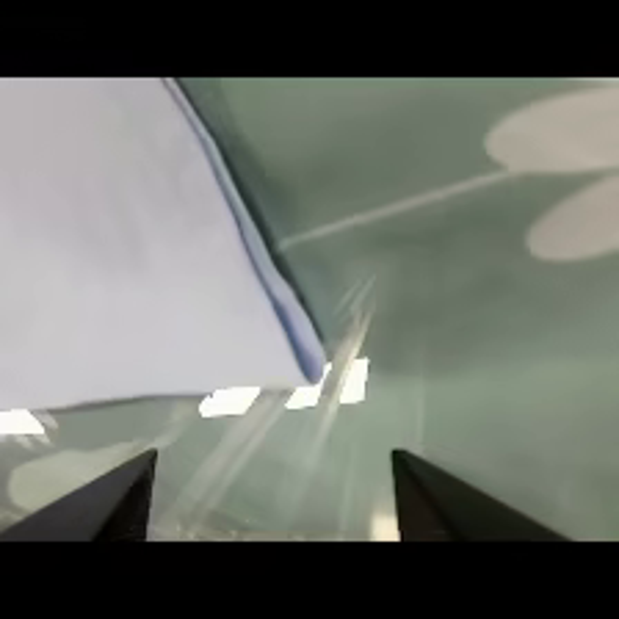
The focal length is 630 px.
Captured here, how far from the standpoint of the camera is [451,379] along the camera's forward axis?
178 mm

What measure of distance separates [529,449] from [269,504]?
0.388ft

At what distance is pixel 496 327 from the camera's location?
0.161 meters

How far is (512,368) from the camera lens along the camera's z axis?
0.166 metres

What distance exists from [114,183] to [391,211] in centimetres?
8.8

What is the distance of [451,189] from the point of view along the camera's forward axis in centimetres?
14.4

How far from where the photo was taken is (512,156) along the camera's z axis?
0.438 feet

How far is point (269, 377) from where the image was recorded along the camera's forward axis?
0.214 metres

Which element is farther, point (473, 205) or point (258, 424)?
point (258, 424)

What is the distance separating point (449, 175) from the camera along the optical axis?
0.142 meters

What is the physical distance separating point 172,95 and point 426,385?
106mm

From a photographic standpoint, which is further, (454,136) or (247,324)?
(247,324)

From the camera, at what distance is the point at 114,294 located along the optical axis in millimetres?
226

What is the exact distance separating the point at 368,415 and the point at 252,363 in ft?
0.139

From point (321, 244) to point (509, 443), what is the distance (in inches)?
3.11

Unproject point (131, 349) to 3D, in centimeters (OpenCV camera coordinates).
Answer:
(-5.3, 0.2, 24.2)

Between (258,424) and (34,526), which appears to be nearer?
(34,526)

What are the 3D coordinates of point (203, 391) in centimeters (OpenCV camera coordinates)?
(-2.5, 1.8, 23.7)

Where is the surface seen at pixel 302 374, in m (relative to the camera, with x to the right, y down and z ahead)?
(0.011, 0.010, 0.206)

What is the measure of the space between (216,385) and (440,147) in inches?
4.82

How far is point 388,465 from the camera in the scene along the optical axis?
214 mm
